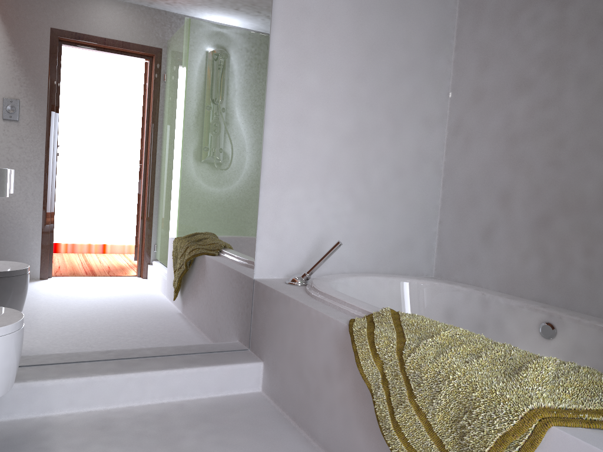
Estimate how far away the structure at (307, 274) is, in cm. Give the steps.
Endpoints: (288, 284), (341, 243)
Actual size ≈ 29.8 cm
Size in pixels = √((341 - 288)² + (284 - 243)²) = 67 px
Focal length ≈ 520 px
Distance from the camera = focal length · actual size / size in pixels = 520 · 29.8 / 67 = 231.3 cm
